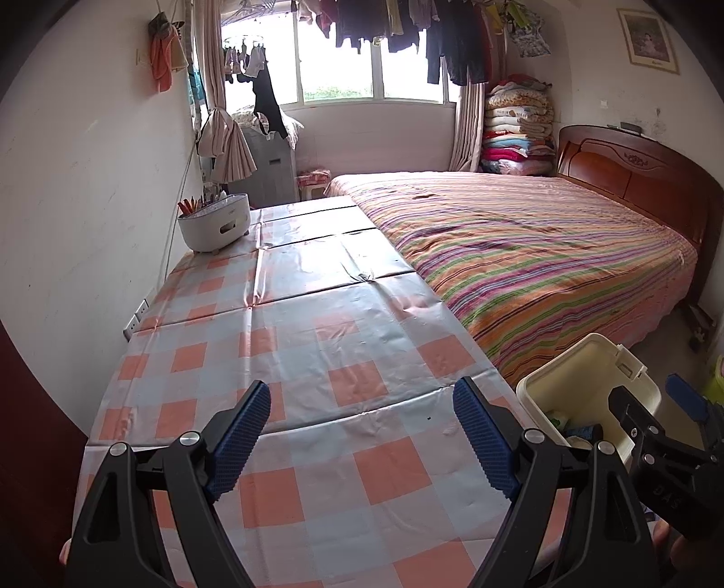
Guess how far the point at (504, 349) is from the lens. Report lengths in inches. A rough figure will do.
15
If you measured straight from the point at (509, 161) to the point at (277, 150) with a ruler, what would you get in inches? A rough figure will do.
81
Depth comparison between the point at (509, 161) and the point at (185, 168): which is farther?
point at (509, 161)
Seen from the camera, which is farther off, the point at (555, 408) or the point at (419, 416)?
point at (555, 408)
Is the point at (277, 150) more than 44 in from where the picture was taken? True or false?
True
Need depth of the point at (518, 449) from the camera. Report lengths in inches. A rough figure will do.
3
